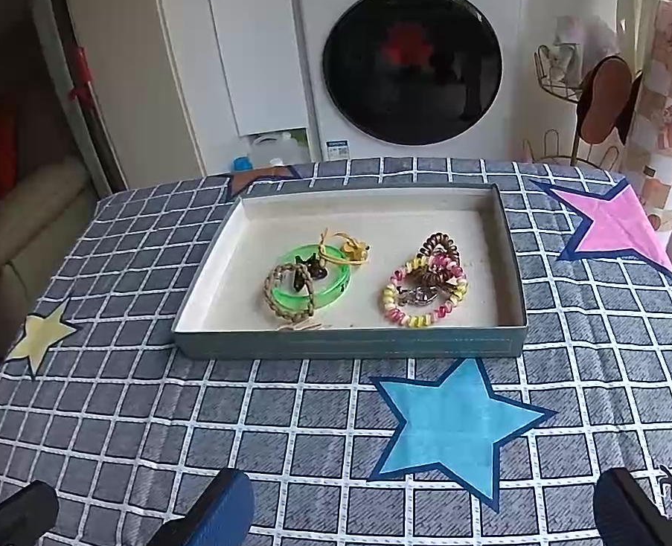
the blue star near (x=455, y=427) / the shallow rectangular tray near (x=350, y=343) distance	103 mm
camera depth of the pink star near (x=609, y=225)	457 mm
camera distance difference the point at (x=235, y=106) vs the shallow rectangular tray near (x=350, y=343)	1047 mm
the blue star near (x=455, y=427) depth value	306 mm
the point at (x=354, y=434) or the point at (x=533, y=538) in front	the point at (x=533, y=538)
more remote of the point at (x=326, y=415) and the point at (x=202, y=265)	the point at (x=202, y=265)
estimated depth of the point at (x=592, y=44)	947 mm
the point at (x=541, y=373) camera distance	326 mm
